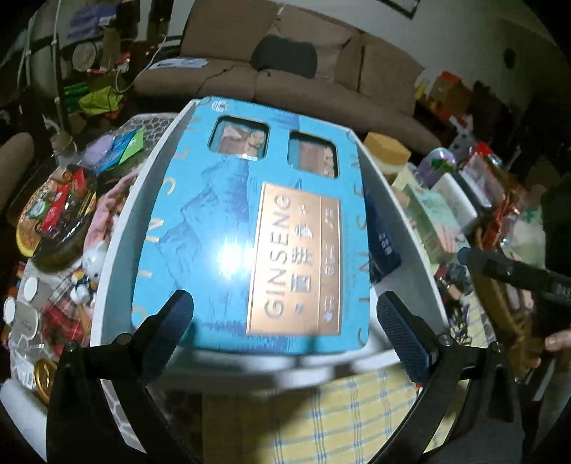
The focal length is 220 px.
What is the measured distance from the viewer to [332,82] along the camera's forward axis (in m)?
1.217

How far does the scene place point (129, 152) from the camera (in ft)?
0.822

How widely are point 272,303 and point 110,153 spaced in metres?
0.331

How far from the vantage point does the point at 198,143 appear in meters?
0.217

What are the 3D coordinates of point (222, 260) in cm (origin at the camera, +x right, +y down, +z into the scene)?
(-5.3, 2.6, 18.2)

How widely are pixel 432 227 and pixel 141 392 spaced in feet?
1.584

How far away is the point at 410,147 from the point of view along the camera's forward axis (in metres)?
1.110

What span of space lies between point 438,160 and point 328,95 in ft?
2.195

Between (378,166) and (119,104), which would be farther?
(119,104)

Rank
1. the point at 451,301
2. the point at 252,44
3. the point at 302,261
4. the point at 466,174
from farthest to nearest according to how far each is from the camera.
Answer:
the point at 252,44 > the point at 466,174 > the point at 451,301 > the point at 302,261

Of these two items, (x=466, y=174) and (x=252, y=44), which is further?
(x=252, y=44)

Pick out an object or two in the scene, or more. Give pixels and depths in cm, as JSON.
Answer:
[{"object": "white tray", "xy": [117, 257], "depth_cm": 13.3}, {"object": "blue box", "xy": [257, 228], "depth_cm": 20.2}]

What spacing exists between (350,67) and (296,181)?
150.6 centimetres

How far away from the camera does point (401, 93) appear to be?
1.258 m

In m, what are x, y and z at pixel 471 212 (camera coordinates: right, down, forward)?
(0.481, -0.044, 0.411)

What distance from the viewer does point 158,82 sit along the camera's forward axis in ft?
2.367

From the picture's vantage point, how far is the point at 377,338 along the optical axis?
24.4 centimetres

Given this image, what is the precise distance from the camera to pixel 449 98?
135.7 cm
